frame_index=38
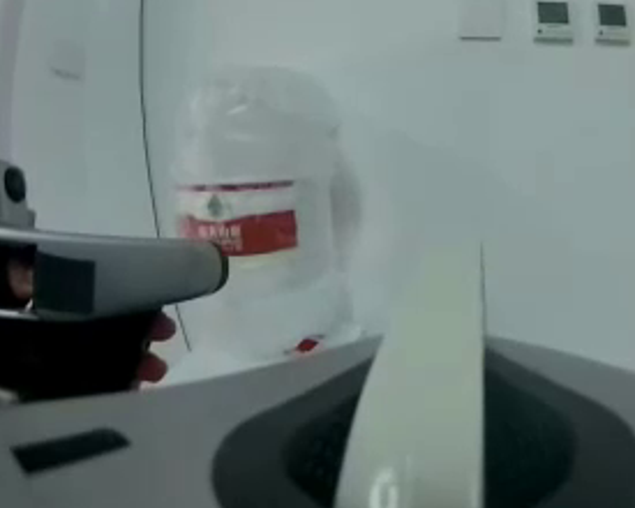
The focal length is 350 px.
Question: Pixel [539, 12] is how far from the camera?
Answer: 0.464 metres

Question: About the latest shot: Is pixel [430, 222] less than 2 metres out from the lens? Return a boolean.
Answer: True

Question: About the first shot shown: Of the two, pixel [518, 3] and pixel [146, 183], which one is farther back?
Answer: Pixel [146, 183]

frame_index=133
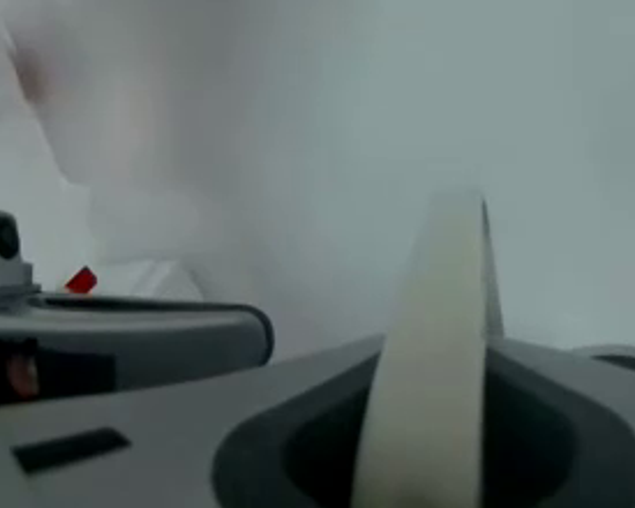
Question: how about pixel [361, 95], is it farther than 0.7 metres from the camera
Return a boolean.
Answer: False

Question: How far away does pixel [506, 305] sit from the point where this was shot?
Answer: 0.467 metres

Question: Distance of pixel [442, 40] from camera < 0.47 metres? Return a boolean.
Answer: True

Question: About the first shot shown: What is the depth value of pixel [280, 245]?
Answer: 0.506 metres

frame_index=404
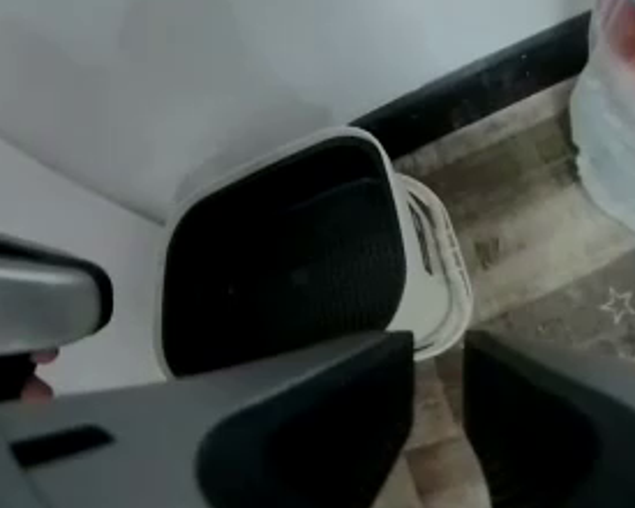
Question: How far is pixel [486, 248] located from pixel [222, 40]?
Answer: 0.351 metres

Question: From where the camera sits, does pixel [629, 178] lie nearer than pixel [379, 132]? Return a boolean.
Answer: True

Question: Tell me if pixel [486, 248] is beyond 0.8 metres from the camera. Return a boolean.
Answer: False

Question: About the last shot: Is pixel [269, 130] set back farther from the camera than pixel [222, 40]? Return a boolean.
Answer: True

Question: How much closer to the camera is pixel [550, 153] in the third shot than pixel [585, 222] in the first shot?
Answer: 0.207 metres

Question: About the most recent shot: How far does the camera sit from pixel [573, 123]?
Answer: 0.280 metres

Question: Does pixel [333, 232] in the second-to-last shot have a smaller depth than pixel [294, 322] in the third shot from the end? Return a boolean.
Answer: True

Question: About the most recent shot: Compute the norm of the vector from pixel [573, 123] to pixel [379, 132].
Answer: 0.234 metres

